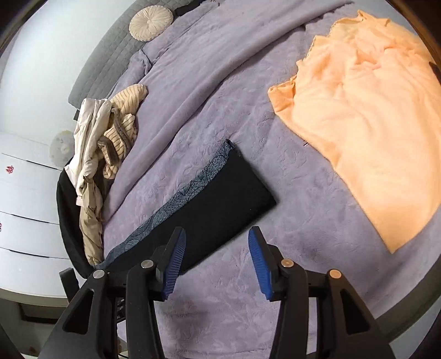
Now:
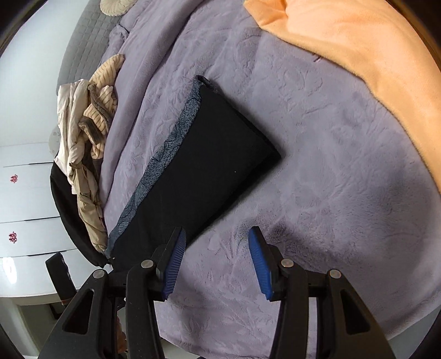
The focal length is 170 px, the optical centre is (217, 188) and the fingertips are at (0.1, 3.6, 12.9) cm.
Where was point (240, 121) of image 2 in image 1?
[254, 177]
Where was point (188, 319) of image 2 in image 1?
[188, 326]
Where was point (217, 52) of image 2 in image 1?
[242, 122]
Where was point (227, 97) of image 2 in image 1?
[245, 160]
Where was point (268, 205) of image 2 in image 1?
[267, 230]
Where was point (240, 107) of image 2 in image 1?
[253, 168]
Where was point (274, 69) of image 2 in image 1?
[279, 148]
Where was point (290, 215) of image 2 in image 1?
[280, 235]
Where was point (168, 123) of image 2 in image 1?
[196, 167]
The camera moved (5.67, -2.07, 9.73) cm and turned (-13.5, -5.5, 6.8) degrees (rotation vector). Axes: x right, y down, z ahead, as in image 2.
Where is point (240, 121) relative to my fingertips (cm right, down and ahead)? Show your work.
In image 1: (254, 177)
Lens distortion: small
Corrected for the turn = (254, 177) rotated by (13.5, 5.5, -6.8) degrees = (270, 129)
Shift in x = 270 - 240 = 30 px
Pixels from centre = 270 - 217 = 53 px
Depth = (focal length * move right - pixels from centre * move ahead) / shift = (170 * 5.67 - 53 * 9.73) / 30 = (963.9 - 515.69) / 30 = 448.21 / 30 = 14.9 cm
Right of the camera ≈ 2.1 cm
Down from the camera ≈ -6.3 cm
Offset = (right, down, depth) - fingertips = (2.1, -6.3, 14.9) - (0.1, 3.6, 12.9) = (2.0, -9.9, 2.0) cm
Is that point where the fingertips would close? no
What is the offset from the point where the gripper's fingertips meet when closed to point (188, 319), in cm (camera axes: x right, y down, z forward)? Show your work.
In image 1: (188, 326)
Lens distortion: too large to triangulate
Depth ≈ 26.3 cm
Right of the camera ≈ -6.0 cm
Down from the camera ≈ 26.4 cm
Offset = (right, down, depth) - fingertips = (-6.0, 26.4, 26.3) - (0.1, 3.6, 12.9) = (-6.1, 22.8, 13.4) cm
Is that point where the fingertips would close? no
